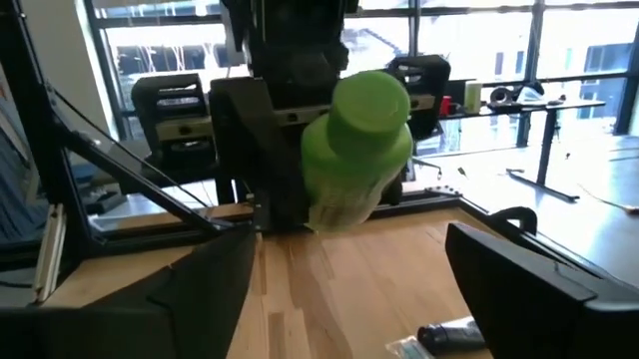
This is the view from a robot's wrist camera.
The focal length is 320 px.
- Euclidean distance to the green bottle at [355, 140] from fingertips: 3.4 centimetres
